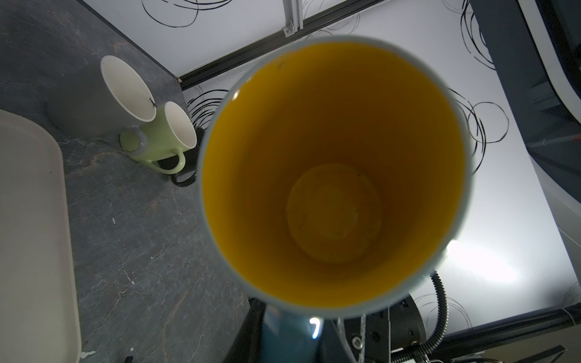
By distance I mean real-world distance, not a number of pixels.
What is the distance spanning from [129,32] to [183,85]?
20.3 centimetres

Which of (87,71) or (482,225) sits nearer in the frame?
(87,71)

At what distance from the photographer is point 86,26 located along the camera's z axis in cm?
37.1

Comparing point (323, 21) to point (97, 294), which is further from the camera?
point (323, 21)

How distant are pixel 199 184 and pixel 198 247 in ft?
1.553

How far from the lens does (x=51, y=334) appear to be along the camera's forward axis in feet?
0.653

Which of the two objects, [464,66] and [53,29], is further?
[464,66]

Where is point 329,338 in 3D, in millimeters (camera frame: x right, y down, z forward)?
(13, 44, 62)

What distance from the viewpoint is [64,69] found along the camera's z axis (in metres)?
0.304

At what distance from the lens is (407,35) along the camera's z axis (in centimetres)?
64.0

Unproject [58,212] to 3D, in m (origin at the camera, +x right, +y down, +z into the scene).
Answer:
(-0.263, 0.029, 0.231)

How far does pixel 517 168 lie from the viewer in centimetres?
60.7

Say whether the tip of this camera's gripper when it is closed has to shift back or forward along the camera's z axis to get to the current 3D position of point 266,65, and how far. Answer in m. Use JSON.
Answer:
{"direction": "back", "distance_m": 0.030}

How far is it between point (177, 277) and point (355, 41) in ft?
1.455

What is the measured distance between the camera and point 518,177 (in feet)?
1.990

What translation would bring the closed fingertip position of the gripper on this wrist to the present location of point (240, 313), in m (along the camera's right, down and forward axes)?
(-0.131, 0.276, 0.457)

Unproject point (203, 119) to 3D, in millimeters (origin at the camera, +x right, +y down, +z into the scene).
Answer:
(-300, -215, 714)

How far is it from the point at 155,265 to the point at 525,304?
989 millimetres

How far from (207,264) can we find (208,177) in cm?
48.9

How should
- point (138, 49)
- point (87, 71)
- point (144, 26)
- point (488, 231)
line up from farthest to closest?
point (488, 231), point (138, 49), point (144, 26), point (87, 71)

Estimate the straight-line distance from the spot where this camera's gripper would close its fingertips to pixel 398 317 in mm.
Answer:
192

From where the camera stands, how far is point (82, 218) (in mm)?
261

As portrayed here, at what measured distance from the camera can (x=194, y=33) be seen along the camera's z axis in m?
0.559

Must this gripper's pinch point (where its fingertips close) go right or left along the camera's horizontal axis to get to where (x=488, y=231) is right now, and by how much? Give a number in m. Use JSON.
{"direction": "right", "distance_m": 0.607}

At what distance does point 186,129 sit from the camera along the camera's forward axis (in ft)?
1.277

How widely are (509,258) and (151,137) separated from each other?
971 millimetres

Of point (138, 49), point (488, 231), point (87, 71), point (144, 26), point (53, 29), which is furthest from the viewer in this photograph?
point (488, 231)
